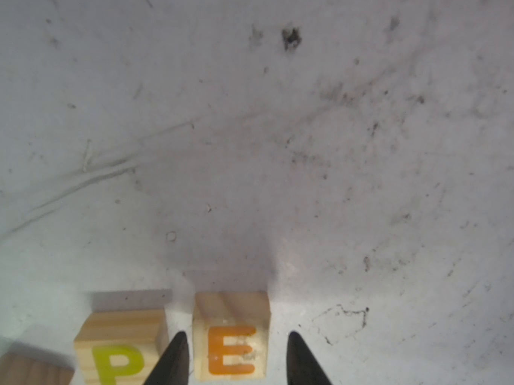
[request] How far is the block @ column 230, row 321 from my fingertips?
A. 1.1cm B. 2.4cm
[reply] A.
